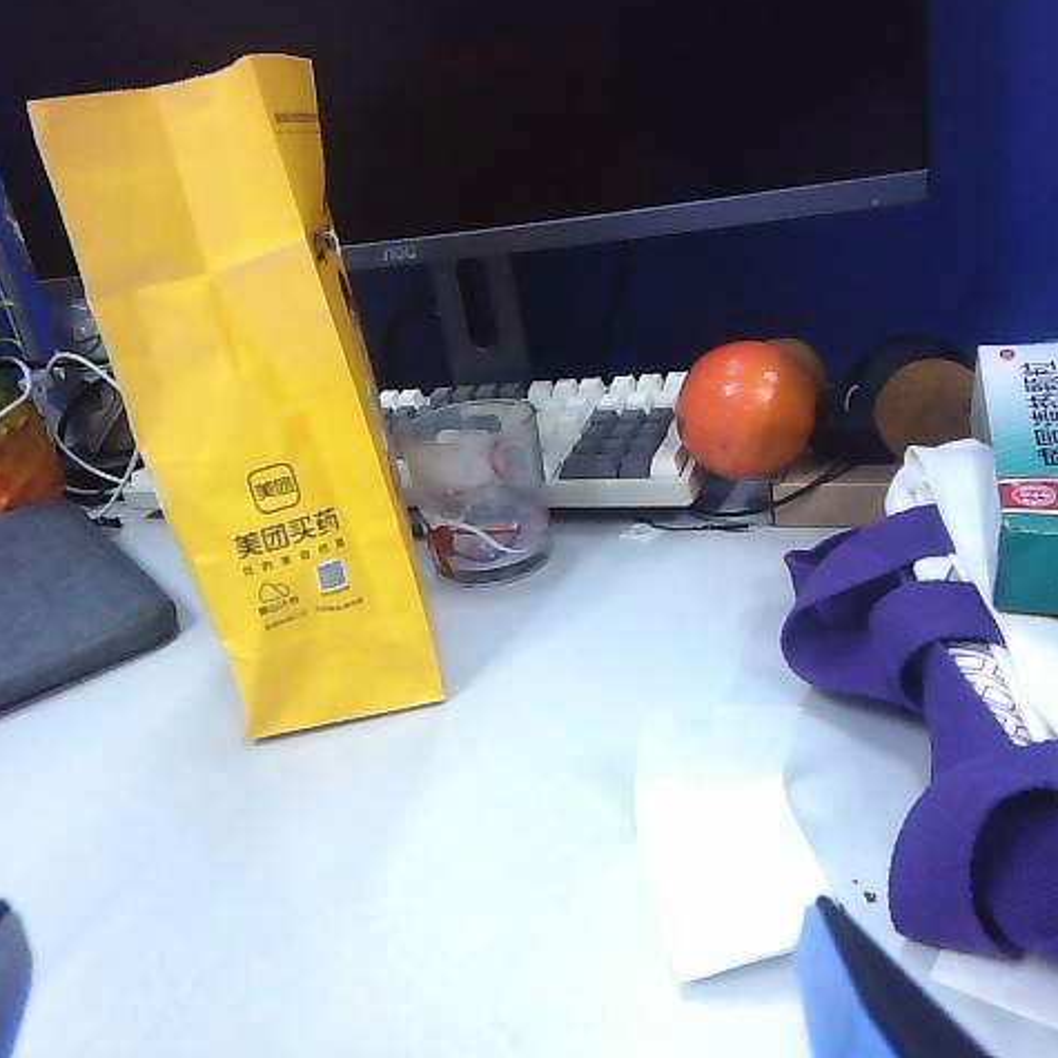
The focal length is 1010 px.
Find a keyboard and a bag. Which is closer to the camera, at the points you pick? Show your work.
Keyboard: pixel (611, 444), depth ~ 63.8 cm
Bag: pixel (190, 183), depth ~ 38.3 cm
Compare the depths: 38.3 < 63.8
Closer: bag
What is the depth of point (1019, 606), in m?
0.354
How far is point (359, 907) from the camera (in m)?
0.367
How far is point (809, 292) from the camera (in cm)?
68.1
